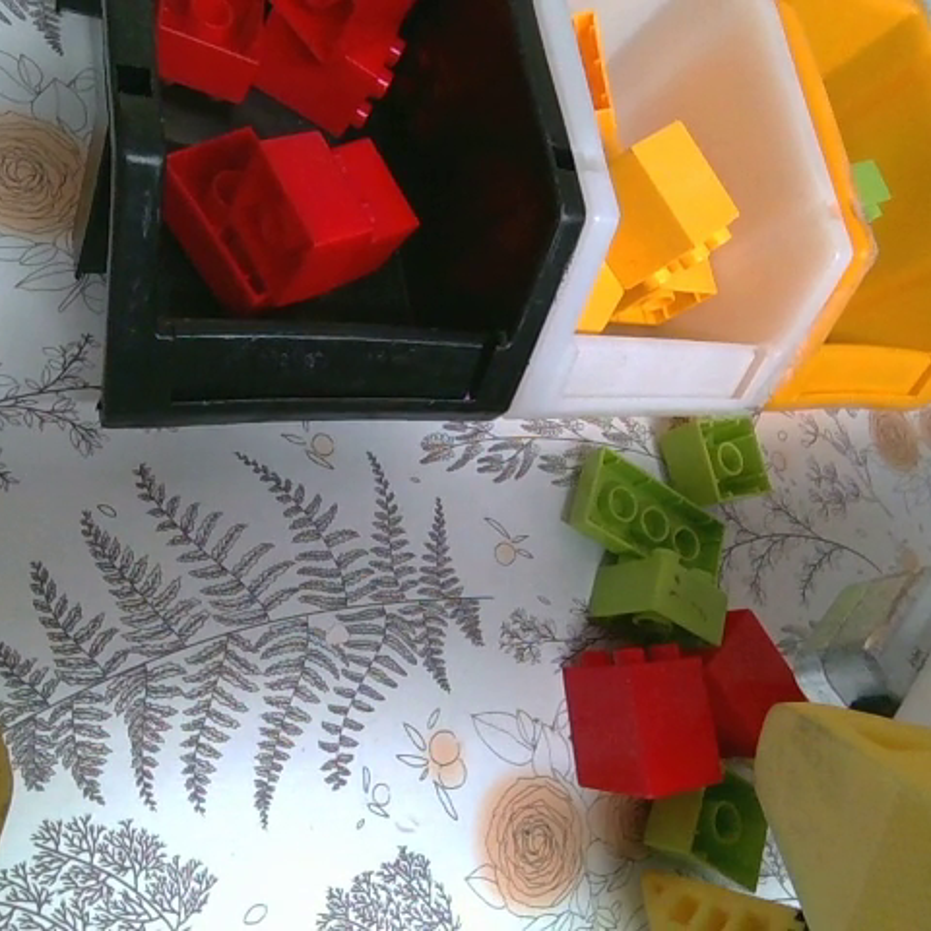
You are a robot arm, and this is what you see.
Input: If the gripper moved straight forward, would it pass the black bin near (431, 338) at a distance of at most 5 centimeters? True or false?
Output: True
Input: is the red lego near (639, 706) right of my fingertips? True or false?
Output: True
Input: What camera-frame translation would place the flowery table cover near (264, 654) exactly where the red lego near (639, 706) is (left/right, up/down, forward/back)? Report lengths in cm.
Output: 11.1 centimeters to the right, then 2.0 centimeters down, then 1.5 centimeters forward
